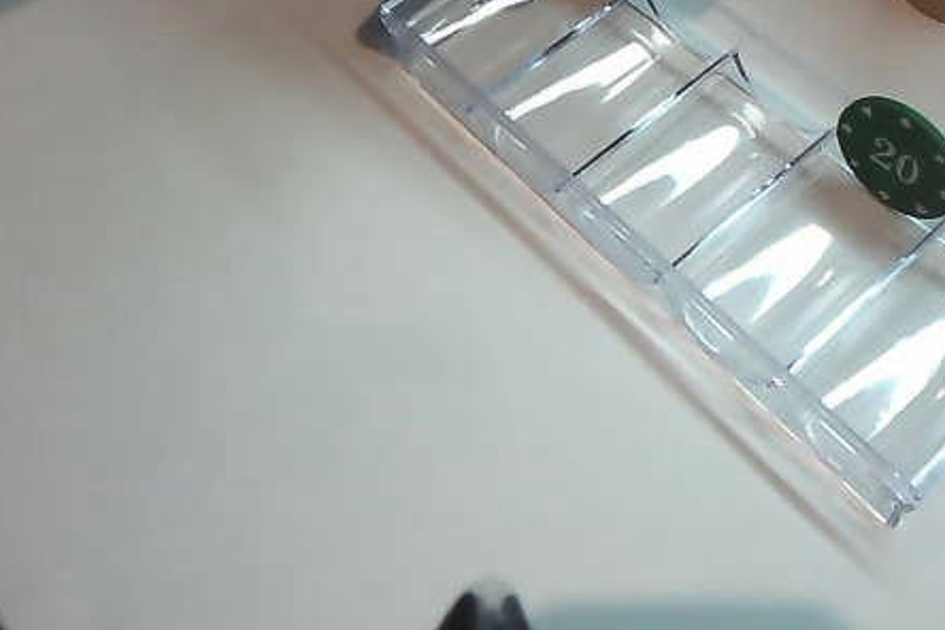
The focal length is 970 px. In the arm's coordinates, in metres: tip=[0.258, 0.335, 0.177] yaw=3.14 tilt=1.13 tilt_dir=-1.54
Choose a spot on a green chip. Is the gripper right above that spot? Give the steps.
Green chip: pixel (899, 154)
Going straight down, the gripper lands: below the picture
Gap right in the picture ≈ 0.084 m
Gap up in the picture ≈ 0.137 m
Picture right, in the arm's axes = (cos(yaw), sin(yaw)) = (cos(3.14), sin(3.14)) = (-1.000, 0.002)
Picture up, in the arm's axes = (-sin(yaw), cos(yaw)) = (-0.002, -1.000)
Move = gap right * picture right + gap up * picture up = 0.084 * (-1.000, 0.002) + 0.137 * (-0.002, -1.000) = (-0.084, -0.137) m
New position = tip + move = (0.258, 0.335) + (-0.084, -0.137) = (0.174, 0.198) m
Distance to move = sqrt((-0.084)^2 + (-0.137)^2) = 0.161 m
Lined up (within 0.02 m)? 0.161 >= 0.02, so no
